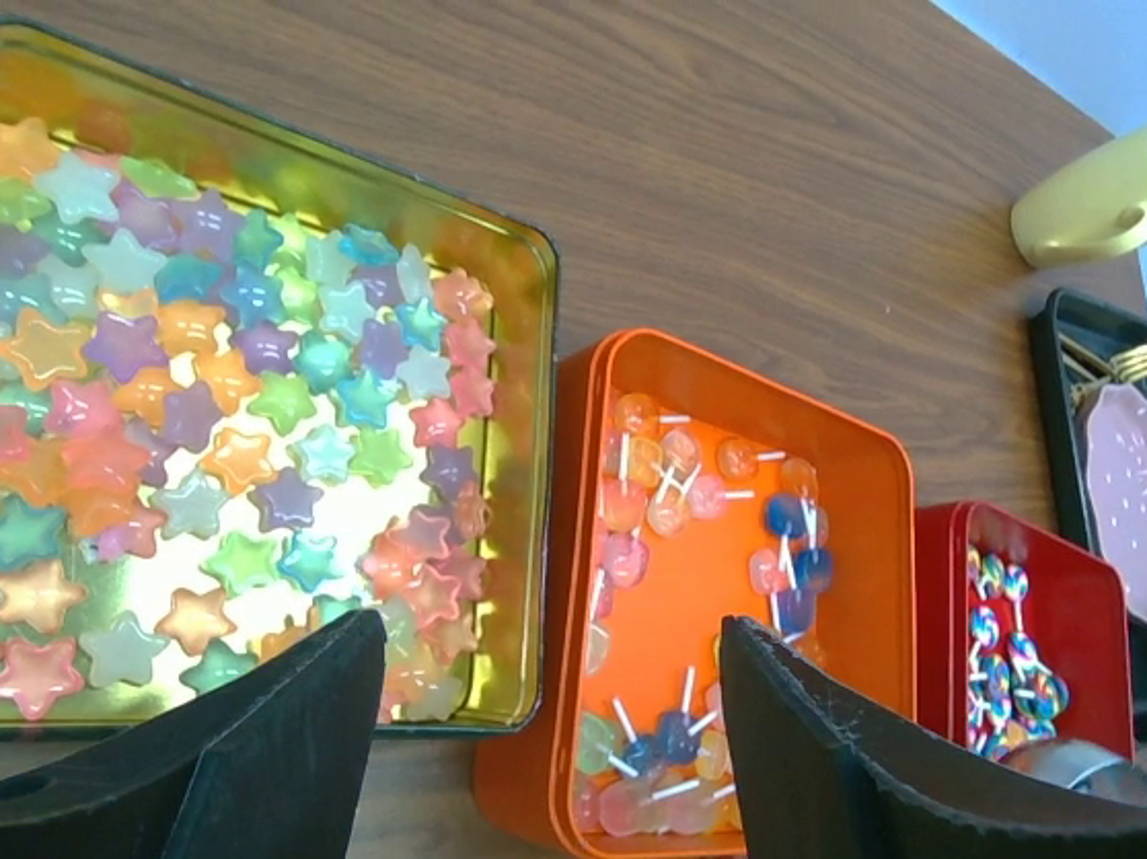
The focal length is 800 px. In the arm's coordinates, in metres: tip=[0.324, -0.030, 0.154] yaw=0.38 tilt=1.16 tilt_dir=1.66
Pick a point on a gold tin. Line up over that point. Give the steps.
Gold tin: pixel (48, 87)
Spot straight below the gripper: (327, 656)
Gap right in the image ≈ -0.097 m
Gap up in the image ≈ 0.151 m
Image right, in the arm's axes = (cos(yaw), sin(yaw)) = (cos(0.38), sin(0.38)) = (0.929, 0.371)
Image up, in the arm's axes = (-sin(yaw), cos(yaw)) = (-0.371, 0.929)
Move = gap right × image right + gap up × image up = -0.097 × (0.929, 0.371) + 0.151 × (-0.371, 0.929) = (-0.146, 0.104) m
Target = tip + move = (0.324, -0.030) + (-0.146, 0.104) = (0.178, 0.074) m
Length of the move = √((-0.146)² + 0.104²) = 0.179 m
Lined up already (within 0.02 m)? 0.179 ≥ 0.02, so no
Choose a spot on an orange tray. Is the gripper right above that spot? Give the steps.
Orange tray: pixel (849, 619)
Spot straight below the gripper: (327, 656)
Gap right in the image ≈ 0.248 m
Gap up in the image ≈ 0.024 m
Image right, in the arm's axes = (cos(yaw), sin(yaw)) = (cos(0.38), sin(0.38)) = (0.929, 0.371)
Image up, in the arm's axes = (-sin(yaw), cos(yaw)) = (-0.371, 0.929)
Move = gap right × image right + gap up × image up = 0.248 × (0.929, 0.371) + 0.024 × (-0.371, 0.929) = (0.221, 0.114) m
Target = tip + move = (0.324, -0.030) + (0.221, 0.114) = (0.545, 0.084) m
Length of the move = √(0.221² + 0.114²) = 0.249 m
Lined up (within 0.02 m)? 0.249 ≥ 0.02, so no
